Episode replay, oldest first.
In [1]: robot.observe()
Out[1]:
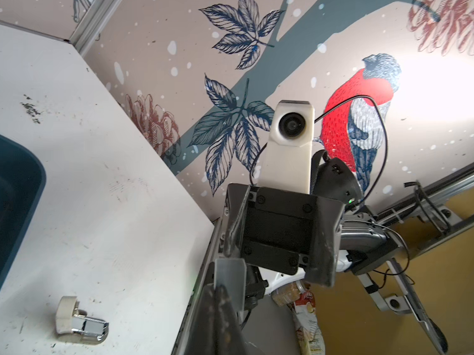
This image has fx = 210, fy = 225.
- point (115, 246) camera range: 376 millimeters.
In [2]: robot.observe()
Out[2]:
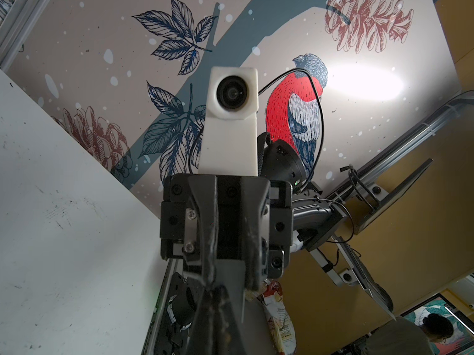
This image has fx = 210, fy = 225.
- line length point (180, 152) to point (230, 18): 373 millimeters.
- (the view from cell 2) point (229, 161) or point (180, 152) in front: Point (229, 161).
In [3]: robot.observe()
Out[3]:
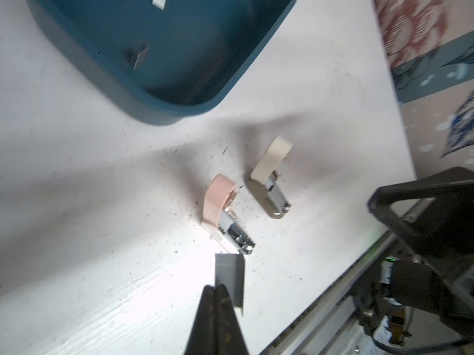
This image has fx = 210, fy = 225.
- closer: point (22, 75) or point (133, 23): Point (22, 75).
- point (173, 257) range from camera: 188 millimeters.
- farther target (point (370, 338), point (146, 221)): Point (370, 338).
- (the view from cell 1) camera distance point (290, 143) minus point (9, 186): -77 millimeters.
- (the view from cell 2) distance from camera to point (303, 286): 1002 millimeters.
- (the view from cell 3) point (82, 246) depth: 148 millimeters.
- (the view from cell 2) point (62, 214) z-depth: 406 millimeters.
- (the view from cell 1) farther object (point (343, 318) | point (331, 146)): Point (343, 318).
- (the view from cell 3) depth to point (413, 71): 542 millimeters.
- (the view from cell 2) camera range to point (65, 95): 585 millimeters.
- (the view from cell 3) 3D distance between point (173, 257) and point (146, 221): 40 millimeters.
